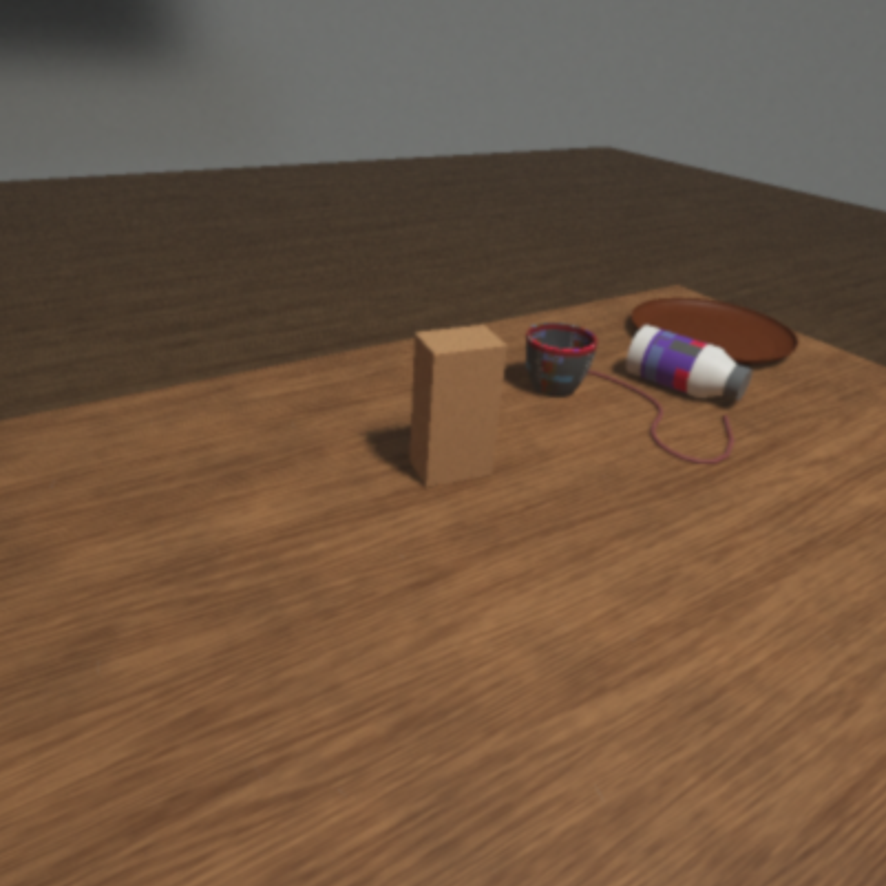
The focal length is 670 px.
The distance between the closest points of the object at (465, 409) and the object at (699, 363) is 211 mm.
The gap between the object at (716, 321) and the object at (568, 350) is 124 mm.
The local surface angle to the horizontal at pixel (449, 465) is 90°.
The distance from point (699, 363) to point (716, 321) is 223 mm.
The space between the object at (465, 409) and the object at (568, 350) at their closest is 111 mm.
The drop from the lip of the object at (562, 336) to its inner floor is 44 mm.
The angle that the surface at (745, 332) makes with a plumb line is 88°.
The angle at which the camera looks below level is 32°.
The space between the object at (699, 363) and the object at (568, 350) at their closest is 46 mm.
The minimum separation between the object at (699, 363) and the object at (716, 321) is 32 mm.
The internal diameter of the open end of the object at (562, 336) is 58 mm.
